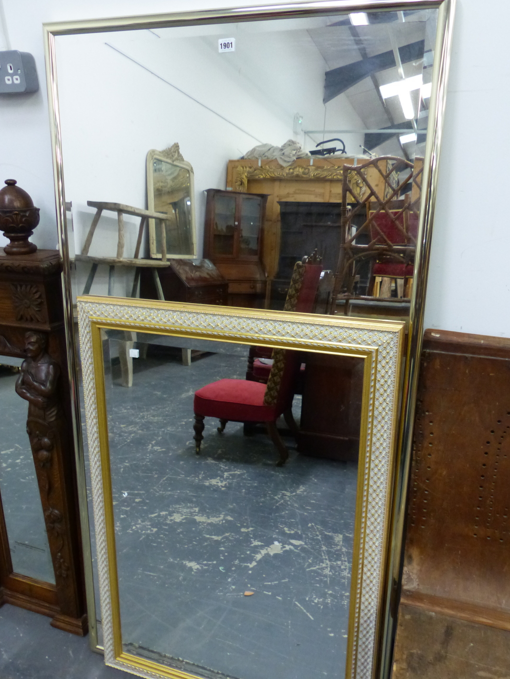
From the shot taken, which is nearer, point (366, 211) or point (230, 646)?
point (366, 211)

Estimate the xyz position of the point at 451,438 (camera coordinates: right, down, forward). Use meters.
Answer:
(0.46, 0.23, 1.08)

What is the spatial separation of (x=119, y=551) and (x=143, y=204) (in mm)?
1002

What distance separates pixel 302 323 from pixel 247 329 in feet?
0.45

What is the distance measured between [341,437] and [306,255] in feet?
1.46

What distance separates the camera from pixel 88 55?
1118mm

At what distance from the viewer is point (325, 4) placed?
0.93m

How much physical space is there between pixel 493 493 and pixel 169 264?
0.94m

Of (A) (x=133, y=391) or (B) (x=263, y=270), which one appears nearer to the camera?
(B) (x=263, y=270)

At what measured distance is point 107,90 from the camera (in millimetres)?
1121

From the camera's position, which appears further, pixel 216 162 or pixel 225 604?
pixel 225 604

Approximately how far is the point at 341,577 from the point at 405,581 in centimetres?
16

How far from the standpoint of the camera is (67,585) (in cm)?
149

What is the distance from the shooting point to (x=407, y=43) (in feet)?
2.98

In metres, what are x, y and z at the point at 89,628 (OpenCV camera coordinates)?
(-0.52, 0.91, 1.47)

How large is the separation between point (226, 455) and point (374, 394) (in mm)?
455

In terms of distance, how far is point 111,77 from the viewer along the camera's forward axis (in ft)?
3.65

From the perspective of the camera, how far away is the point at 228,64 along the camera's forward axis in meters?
1.02

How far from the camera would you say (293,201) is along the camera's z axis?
1.03m

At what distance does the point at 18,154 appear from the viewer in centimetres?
131

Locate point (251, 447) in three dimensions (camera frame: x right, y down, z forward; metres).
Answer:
(-0.01, 0.29, 1.23)
